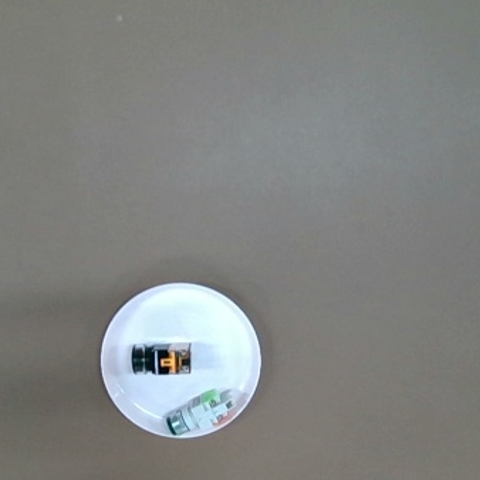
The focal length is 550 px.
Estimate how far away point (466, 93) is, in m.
0.603
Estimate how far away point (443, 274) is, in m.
0.638
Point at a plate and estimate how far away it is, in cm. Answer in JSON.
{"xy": [173, 313], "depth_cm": 63.9}
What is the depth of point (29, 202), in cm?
61.9
